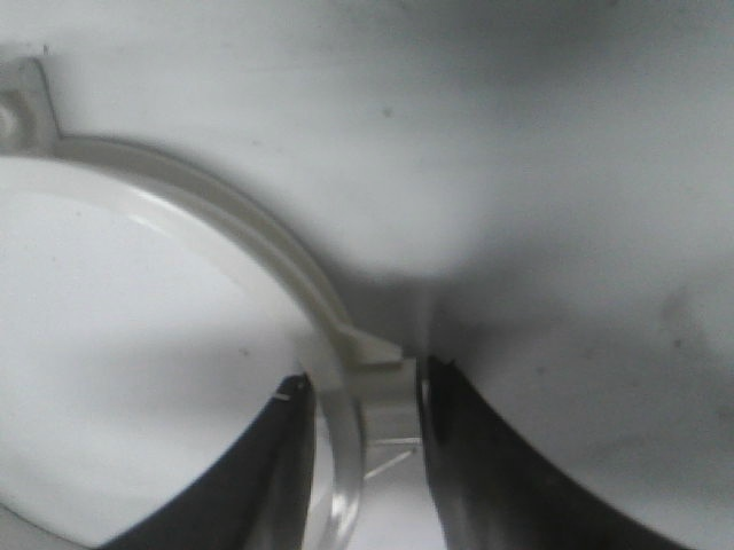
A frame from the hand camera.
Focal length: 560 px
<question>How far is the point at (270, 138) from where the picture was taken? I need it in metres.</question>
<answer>0.111 metres.</answer>
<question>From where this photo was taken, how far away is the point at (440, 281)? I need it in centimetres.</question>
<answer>11.7 centimetres.</answer>
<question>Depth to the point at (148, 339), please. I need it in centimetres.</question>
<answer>13.0 centimetres.</answer>
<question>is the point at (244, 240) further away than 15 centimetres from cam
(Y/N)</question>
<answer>N.</answer>
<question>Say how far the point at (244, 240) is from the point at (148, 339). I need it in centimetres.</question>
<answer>4.3 centimetres.</answer>
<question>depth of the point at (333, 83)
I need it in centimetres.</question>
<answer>10.6 centimetres.</answer>
